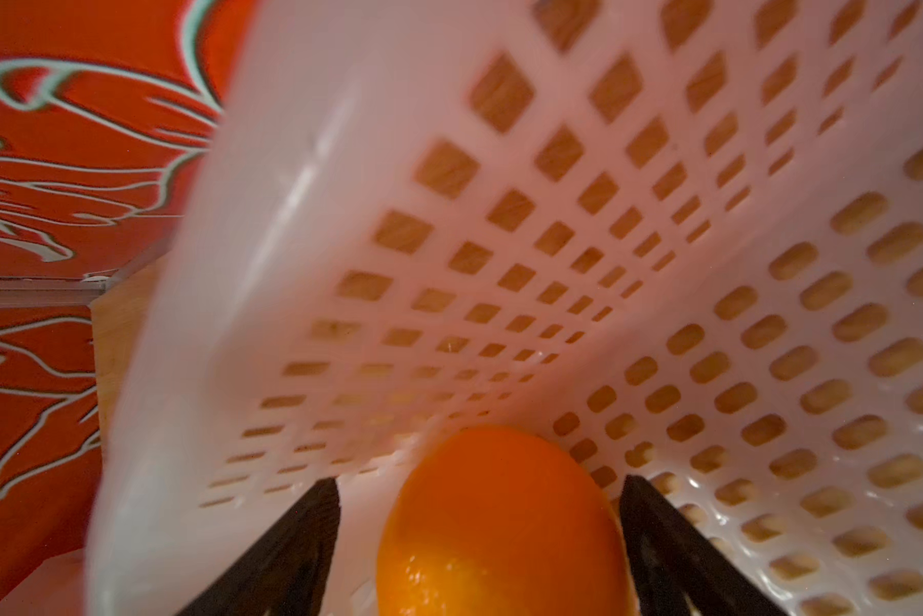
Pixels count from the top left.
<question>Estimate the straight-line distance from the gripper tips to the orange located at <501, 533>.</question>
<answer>1.3 centimeters.</answer>
